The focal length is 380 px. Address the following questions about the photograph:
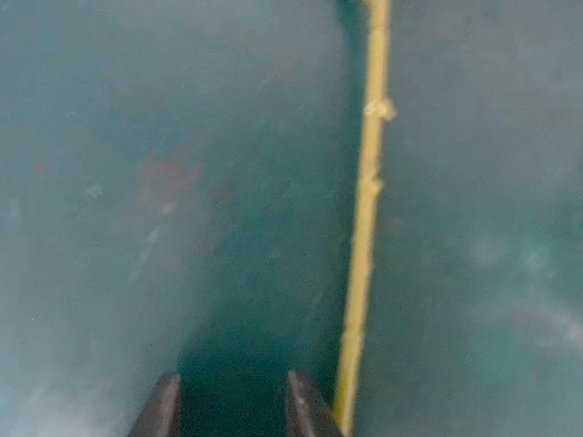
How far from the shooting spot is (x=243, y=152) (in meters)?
0.099

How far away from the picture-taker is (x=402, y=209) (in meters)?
0.105

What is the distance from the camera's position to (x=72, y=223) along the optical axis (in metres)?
0.094

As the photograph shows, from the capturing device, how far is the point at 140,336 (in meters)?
0.095

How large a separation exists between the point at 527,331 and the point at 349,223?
0.049m

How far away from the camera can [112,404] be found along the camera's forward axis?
9.4 centimetres

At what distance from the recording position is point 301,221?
0.331 ft

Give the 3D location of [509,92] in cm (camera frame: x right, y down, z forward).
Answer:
(5.6, -3.2, 10.9)

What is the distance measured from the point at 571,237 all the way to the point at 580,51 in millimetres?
46

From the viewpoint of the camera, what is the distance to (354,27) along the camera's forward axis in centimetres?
10.4

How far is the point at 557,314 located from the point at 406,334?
3.7 cm

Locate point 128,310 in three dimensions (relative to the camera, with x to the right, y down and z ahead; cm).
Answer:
(-4.2, 2.2, 9.5)

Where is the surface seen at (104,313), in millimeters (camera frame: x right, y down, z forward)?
(-48, 23, 94)

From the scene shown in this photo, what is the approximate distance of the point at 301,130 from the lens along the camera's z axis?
102mm

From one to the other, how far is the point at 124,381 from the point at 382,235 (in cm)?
7.4

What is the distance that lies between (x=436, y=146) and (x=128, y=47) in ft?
0.283

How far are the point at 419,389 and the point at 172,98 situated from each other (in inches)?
3.66

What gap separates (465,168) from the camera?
10.7 cm
